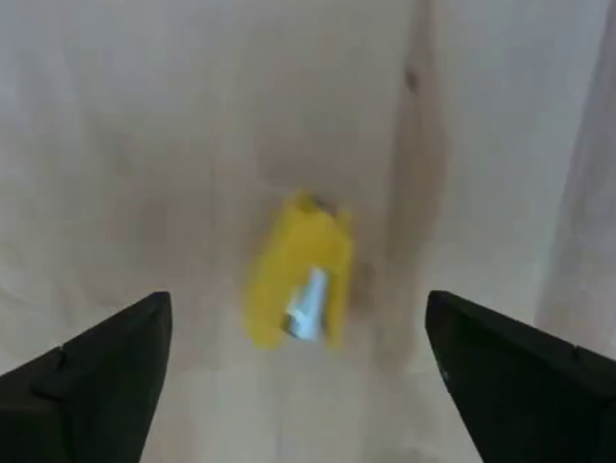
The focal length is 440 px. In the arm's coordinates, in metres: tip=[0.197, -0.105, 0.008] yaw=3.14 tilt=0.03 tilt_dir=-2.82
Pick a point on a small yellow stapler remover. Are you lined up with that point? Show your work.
Small yellow stapler remover: pixel (297, 271)
Spot straight below the gripper: (294, 292)
Error right in the picture ≈ 0.001 m
Error up in the picture ≈ 0.006 m
Picture right, in the arm's axes = (cos(yaw), sin(yaw)) = (cos(3.14), sin(3.14)) = (-1.000, 0.002)
Picture up, in the arm's axes = (-sin(yaw), cos(yaw)) = (-0.002, -1.000)
Move = error right × picture right + error up × picture up = 0.001 × (-1.000, 0.002) + 0.006 × (-0.002, -1.000) = (-0.001, -0.006) m
Goal = tip + move = (0.197, -0.105) + (-0.001, -0.006) = (0.196, -0.111) m
Distance to move = √((-0.001)² + (-0.006)²) = 0.006 m
Lined up (within 0.02 m)? 0.006 < 0.02, so yes
